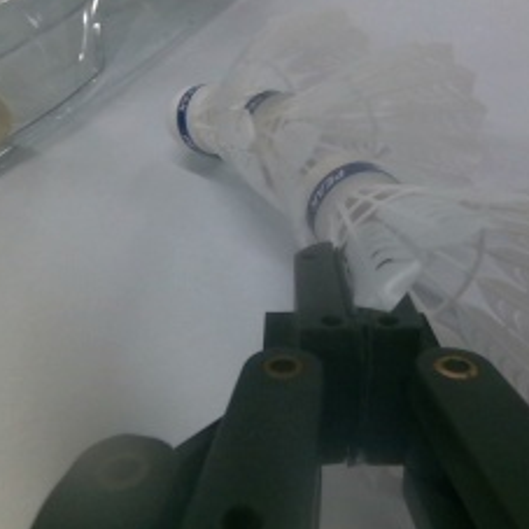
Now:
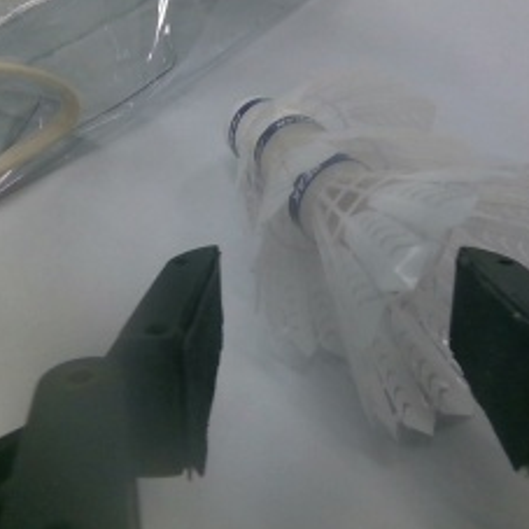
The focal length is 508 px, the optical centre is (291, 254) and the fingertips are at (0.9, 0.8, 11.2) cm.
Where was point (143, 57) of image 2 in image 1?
[74, 63]
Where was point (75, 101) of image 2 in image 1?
[9, 110]
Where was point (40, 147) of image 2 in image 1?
out of view
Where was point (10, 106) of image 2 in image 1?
out of view
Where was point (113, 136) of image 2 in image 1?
[49, 141]
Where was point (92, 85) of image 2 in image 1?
[25, 94]
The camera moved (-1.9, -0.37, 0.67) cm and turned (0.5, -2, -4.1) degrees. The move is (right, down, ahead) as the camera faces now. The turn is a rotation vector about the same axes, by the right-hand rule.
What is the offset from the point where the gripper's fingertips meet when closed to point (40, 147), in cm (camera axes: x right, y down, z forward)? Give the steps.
In image 1: out of view, so can't triangulate
Depth by eye ≈ 22.1 cm
Right of the camera = (x - centre x) · depth / focal length = (40 - 291) · 22.1 / 508 = -10.9 cm
Down from the camera = (y - centre y) · depth / focal length = (147 - 254) · 22.1 / 508 = -4.7 cm
From the fingertips = (right, down, depth) - fingertips = (-10.9, -4.7, 22.1) - (0.9, 0.8, 11.2) = (-11.8, -5.5, 10.9) cm
Between the fingers? no
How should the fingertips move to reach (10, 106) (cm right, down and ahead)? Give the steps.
In image 1: out of view, so can't triangulate
Depth by eye ≈ 25.4 cm
Right of the camera ≈ -14.2 cm
Down from the camera ≈ -7.5 cm
From the fingertips = (right, down, depth) - fingertips = (-14.2, -7.5, 25.4) - (0.9, 0.8, 11.2) = (-15.1, -8.3, 14.2) cm
Between the fingers? no
